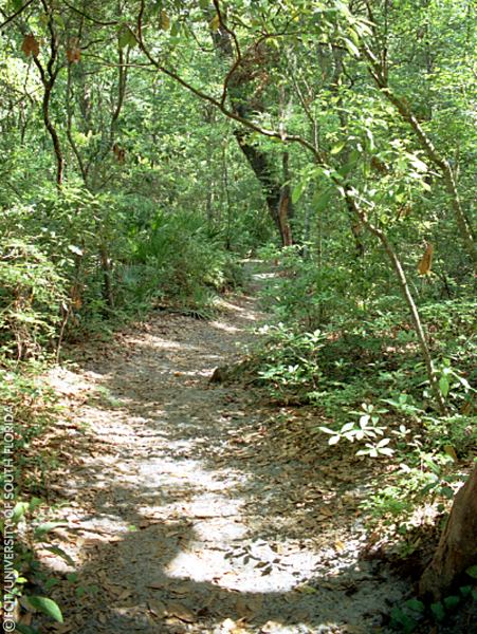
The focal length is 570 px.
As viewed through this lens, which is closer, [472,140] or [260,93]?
[472,140]

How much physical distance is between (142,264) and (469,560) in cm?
906

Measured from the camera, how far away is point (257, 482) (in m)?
4.54

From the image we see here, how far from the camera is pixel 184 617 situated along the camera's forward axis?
2984 millimetres

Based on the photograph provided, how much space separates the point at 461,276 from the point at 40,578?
6.67 meters

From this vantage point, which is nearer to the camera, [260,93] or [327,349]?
[327,349]

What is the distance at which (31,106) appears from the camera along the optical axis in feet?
35.4

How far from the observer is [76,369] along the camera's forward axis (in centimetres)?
686

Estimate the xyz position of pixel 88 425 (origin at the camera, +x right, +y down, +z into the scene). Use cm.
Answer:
(-135, 98, 512)

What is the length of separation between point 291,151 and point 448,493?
30.3ft

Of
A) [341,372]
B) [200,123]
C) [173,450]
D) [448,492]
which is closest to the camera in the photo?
[448,492]

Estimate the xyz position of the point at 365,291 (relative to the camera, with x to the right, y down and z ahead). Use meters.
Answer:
(1.43, -0.29, 6.42)

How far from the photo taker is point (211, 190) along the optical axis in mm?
17109

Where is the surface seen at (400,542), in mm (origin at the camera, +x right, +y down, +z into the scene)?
(935, 1305, 3283)

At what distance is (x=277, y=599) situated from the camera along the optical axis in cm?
315

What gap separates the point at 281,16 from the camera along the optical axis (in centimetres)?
453

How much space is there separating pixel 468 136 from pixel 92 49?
583 cm

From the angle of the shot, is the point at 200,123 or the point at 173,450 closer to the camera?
the point at 173,450

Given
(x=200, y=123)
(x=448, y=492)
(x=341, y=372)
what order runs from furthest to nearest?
(x=200, y=123) > (x=341, y=372) > (x=448, y=492)

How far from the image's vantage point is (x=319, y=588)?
10.5 feet

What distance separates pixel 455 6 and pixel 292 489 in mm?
6530

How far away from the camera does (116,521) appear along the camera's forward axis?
3.90 meters

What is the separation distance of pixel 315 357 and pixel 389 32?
559 centimetres
